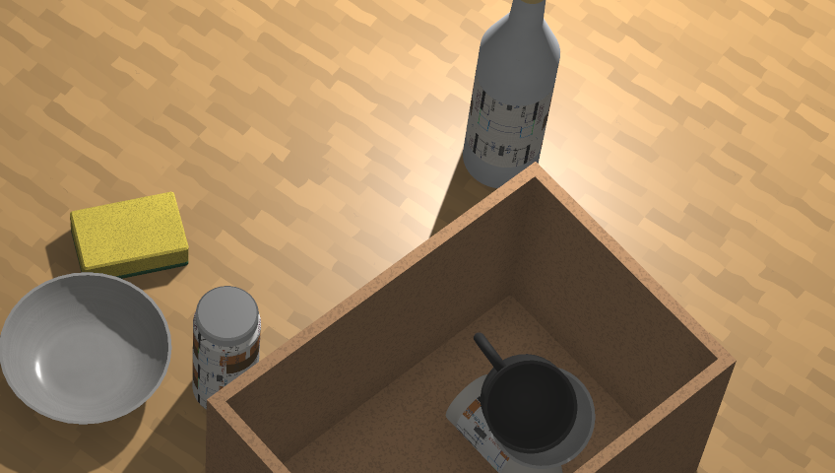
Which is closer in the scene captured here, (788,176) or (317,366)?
(317,366)

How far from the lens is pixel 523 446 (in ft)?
8.234

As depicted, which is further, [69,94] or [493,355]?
[69,94]

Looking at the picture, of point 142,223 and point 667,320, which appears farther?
point 142,223

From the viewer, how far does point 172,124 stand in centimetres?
280.8

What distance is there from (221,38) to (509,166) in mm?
332

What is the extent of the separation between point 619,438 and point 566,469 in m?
0.230

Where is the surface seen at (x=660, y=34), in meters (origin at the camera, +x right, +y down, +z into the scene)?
(0.248, -0.206, 2.905)

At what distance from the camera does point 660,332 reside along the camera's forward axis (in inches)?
99.53

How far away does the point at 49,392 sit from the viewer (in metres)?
2.644

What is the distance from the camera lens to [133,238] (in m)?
2.701

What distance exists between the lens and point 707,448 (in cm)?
267.0

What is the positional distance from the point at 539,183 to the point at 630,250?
251 mm

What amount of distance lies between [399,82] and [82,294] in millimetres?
402

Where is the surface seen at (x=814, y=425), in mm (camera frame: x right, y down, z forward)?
(376, 178, 2691)

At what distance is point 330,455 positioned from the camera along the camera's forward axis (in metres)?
2.635

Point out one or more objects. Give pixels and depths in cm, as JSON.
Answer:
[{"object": "bowl", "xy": [85, 348], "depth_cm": 267.1}, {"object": "mug", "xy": [526, 400], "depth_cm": 257.5}]

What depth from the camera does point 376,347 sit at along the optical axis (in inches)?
101.54
